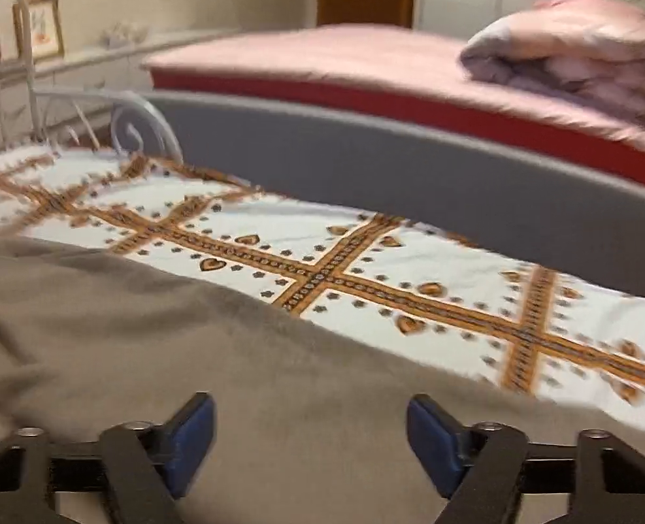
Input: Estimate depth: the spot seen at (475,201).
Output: 1006 millimeters
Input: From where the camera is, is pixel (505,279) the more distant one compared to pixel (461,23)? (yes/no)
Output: no
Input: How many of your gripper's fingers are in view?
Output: Two of my gripper's fingers are in view.
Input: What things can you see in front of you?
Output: patterned white sheet, grey-brown fabric, pink bed, bunched quilt, white metal bed frame, framed picture, gripper fingers
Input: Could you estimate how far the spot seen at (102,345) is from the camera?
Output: 331 millimeters
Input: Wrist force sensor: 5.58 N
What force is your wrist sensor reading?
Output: My wrist force sensor reads 5.58 N.
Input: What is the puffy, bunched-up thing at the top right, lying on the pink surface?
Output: a folded quilt
